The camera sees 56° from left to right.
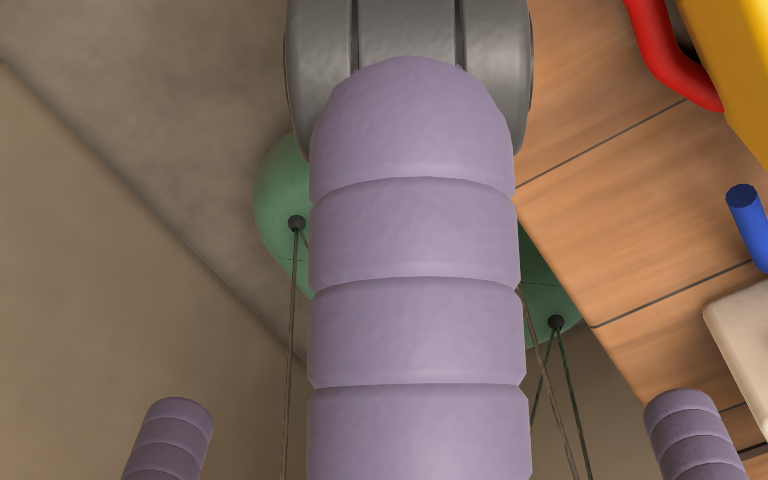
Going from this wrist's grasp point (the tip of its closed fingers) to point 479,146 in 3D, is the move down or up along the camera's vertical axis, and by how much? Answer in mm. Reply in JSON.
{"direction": "up", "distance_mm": 17}

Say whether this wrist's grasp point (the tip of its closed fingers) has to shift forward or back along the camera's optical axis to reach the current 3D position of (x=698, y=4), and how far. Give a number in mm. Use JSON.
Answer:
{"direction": "forward", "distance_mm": 178}

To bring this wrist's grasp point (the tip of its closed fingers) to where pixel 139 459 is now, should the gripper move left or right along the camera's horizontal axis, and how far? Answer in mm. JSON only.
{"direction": "left", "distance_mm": 52}

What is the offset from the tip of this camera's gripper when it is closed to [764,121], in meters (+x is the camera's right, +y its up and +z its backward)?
(0.151, 0.060, -0.170)

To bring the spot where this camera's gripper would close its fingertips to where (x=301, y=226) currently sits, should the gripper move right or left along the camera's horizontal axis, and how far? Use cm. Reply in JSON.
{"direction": "left", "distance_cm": 13.1}

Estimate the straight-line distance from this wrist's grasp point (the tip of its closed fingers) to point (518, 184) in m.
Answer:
0.320

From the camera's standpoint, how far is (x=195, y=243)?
4.546 ft

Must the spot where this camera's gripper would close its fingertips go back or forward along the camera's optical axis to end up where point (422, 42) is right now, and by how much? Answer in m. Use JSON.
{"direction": "back", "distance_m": 0.086}

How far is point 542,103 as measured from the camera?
0.409m

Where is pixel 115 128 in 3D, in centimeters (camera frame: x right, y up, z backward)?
(-46.0, 19.1, -124.8)

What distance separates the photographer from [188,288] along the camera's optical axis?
4.358ft

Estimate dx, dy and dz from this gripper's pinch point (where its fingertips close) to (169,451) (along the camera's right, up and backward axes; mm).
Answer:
(-47, -29, -4)

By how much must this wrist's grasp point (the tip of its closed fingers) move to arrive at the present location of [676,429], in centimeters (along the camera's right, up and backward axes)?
(4.7, -2.4, -0.2)

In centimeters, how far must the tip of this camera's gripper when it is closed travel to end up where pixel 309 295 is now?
108.4

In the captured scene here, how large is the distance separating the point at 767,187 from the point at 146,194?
3.632ft

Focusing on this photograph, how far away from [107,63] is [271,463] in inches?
29.07

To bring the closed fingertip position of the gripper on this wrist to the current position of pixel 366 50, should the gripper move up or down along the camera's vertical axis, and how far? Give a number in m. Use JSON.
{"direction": "up", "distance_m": 0.023}

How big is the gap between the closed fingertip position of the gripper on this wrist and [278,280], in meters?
1.321

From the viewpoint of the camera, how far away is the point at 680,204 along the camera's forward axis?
0.446 meters

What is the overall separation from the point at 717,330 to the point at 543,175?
6.09 inches
